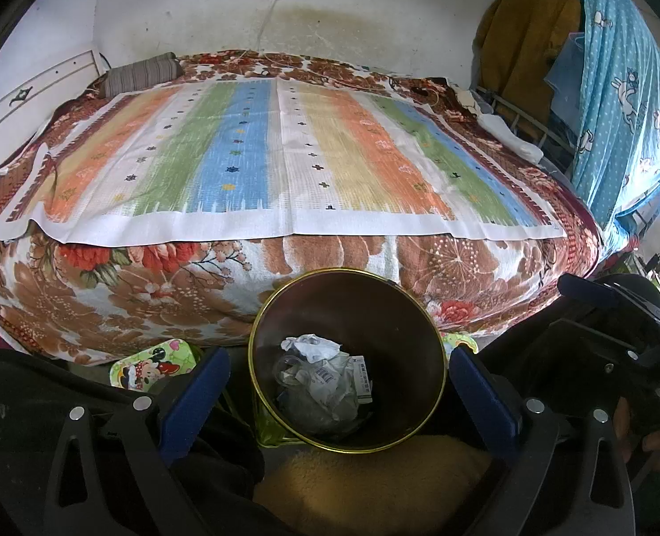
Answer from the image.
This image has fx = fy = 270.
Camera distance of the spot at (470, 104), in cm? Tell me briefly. The spot at (470, 104) sits about 108.6cm away.
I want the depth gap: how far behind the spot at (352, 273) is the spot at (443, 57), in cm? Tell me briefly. Close to 68.7cm.
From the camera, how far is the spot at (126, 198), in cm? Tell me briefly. Approximately 32.1cm.
